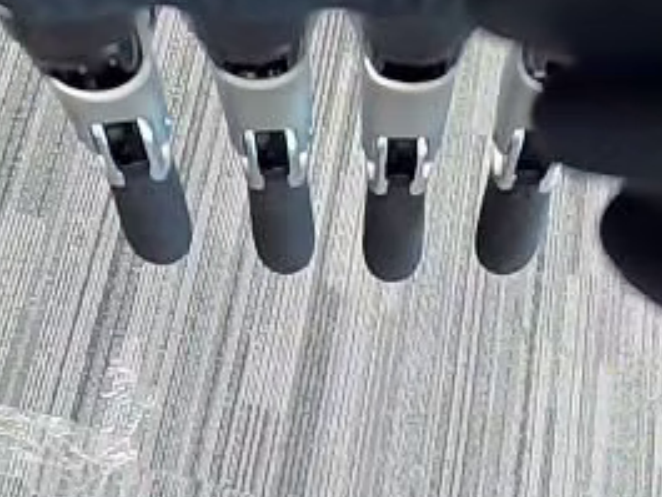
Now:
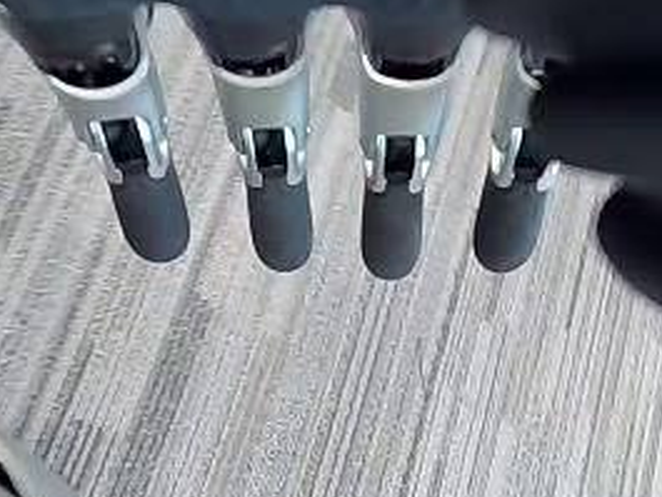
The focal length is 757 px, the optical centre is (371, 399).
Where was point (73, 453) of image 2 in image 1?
[248, 434]
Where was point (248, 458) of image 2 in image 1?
[388, 423]
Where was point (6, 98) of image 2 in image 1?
hidden
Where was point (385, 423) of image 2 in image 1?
[499, 379]
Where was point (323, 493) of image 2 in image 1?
[455, 448]
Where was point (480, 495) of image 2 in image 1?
[590, 436]
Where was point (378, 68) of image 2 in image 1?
on the gripper
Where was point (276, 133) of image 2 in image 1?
on the gripper
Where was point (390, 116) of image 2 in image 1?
on the gripper
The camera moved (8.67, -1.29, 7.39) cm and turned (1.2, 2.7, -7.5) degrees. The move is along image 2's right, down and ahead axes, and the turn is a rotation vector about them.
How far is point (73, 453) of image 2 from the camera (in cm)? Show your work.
In image 1: (248, 434)
Lens distortion: small
Without the rotation = (248, 434) rotated by (-1.2, -2.7, 7.5) degrees = (206, 431)
Parallax in x = 206 - 73 = 133 px
Pixels from centre = 206 - 371 = -165 px
Depth = (focal length * move right - pixels from centre * move ahead) / parallax = (757 * 8.67 - (-165) * 7.39) / 133 = (6563.19 - (-1219.35)) / 133 = 7782.54 / 133 = 58.5 cm
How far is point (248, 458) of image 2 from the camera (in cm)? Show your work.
In image 1: (388, 423)
Lens distortion: small
Without the rotation = (388, 423) rotated by (-1.2, -2.7, 7.5) degrees = (348, 439)
Parallax in x = 348 - 248 = 100 px
Pixels from centre = 348 - 371 = -23 px
Depth = (focal length * move right - pixels from centre * move ahead) / parallax = (757 * 8.67 - (-23) * 7.39) / 100 = (6563.19 - (-169.97)) / 100 = 6733.16 / 100 = 67.3 cm
